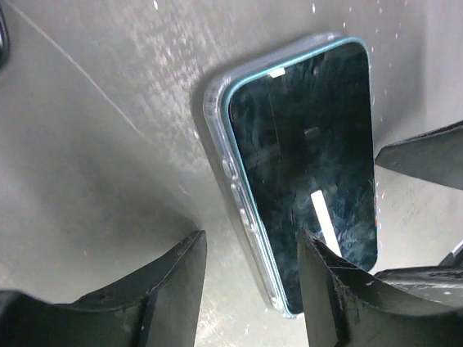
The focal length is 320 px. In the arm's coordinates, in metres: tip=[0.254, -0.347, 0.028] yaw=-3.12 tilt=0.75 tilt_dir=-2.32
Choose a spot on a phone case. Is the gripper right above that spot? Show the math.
Phone case: at (222, 87)
Going straight down, the gripper lands at: (238, 229)
Error right in the picture ≈ -0.010 m
Error up in the picture ≈ 0.066 m
Picture right, in the arm's axes = (cos(yaw), sin(yaw)) = (cos(-3.12), sin(-3.12)) = (-1.000, -0.022)
Picture up, in the arm's axes = (-sin(yaw), cos(yaw)) = (0.022, -1.000)
Move = error right · picture right + error up · picture up = -0.010 · (-1.000, -0.022) + 0.066 · (0.022, -1.000) = (0.011, -0.066) m
Goal = tip + move = (0.254, -0.347) + (0.011, -0.066) = (0.265, -0.413) m
Length of the move = √(0.011² + (-0.066)²) = 0.067 m
Lined up (within 0.02 m)? 0.067 ≥ 0.02, so no
